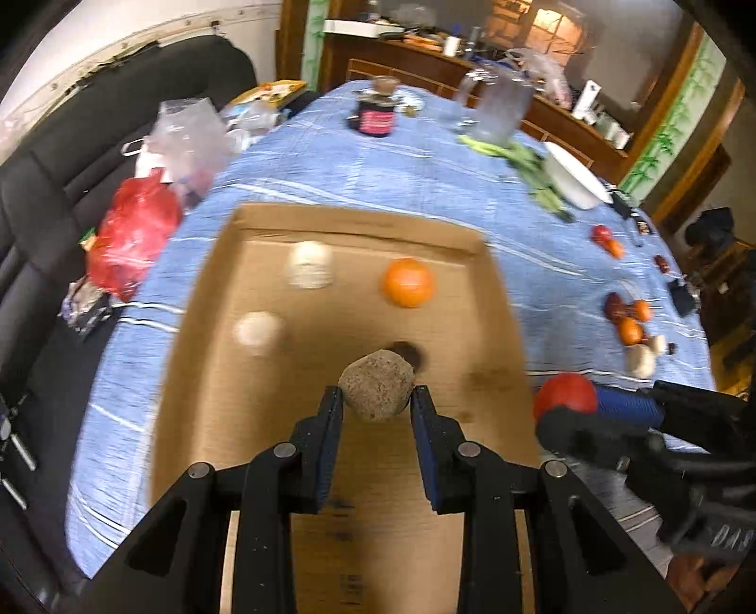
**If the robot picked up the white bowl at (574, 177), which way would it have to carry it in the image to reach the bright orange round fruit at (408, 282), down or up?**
down

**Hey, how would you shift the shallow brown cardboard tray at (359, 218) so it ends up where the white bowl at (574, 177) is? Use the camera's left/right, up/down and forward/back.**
right 0.309 m, up 0.135 m and forward 0.111 m

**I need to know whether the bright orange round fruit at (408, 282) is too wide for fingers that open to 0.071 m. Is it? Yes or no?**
no

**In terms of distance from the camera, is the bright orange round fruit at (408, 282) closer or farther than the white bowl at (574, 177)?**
closer

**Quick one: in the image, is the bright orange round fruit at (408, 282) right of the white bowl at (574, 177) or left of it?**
left

